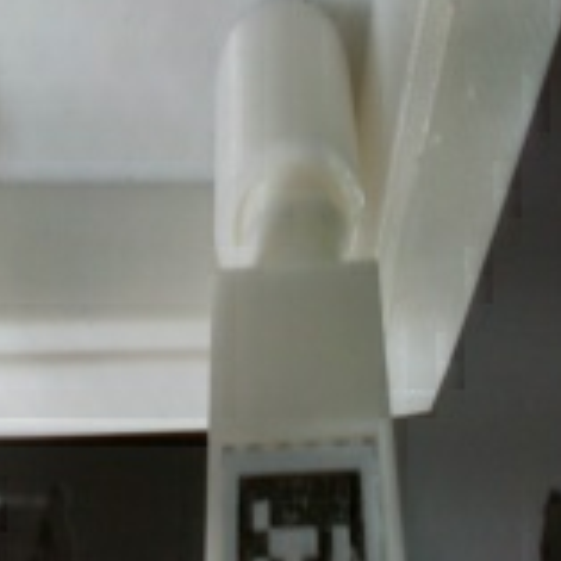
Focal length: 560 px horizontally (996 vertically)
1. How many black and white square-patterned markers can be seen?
One
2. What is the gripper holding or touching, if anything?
A white rounded cylinder-like part
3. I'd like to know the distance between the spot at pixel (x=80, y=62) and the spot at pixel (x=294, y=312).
Roughly 6.6 cm.
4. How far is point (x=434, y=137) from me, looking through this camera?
Somewhere near 11.4 cm.
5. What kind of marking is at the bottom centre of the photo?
A black and white square-patterned marker
